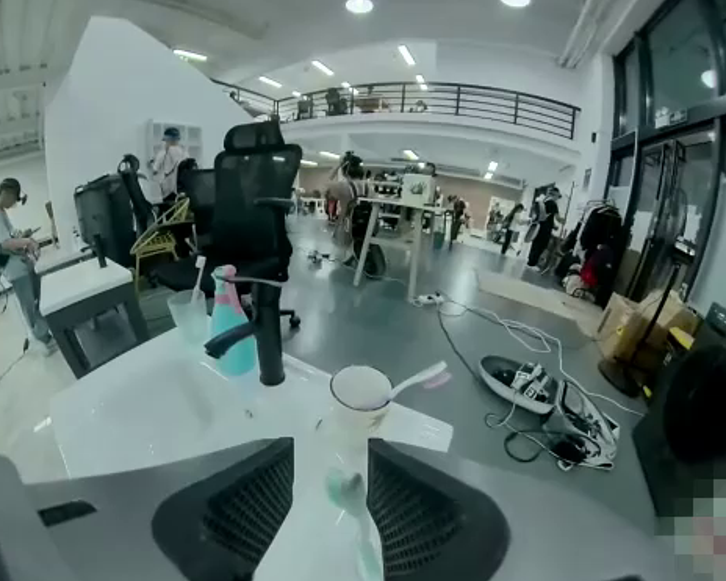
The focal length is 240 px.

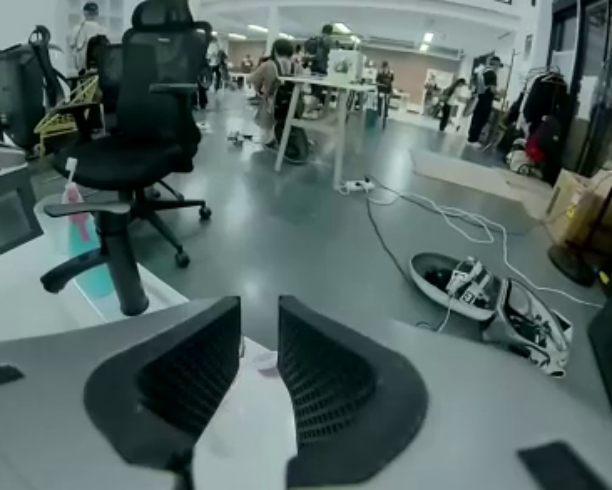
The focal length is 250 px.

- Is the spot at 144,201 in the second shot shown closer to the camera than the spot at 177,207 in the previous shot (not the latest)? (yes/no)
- Yes
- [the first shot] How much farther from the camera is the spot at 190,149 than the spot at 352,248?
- 0.43 metres
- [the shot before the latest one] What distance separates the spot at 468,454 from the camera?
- 0.74 metres
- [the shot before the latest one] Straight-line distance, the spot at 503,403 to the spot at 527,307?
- 1.67 metres
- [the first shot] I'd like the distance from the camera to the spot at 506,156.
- 5.08 metres
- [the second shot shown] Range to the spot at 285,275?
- 1.13 metres
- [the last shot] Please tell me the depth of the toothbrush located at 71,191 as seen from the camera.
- 0.22 metres
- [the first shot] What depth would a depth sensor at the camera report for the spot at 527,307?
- 2.27 metres
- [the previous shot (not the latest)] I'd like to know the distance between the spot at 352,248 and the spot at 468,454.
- 2.05 metres
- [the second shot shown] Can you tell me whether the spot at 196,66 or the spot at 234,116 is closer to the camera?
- The spot at 196,66
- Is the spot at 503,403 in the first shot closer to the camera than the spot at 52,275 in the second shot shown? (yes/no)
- No
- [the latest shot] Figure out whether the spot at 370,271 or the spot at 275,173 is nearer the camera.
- The spot at 370,271
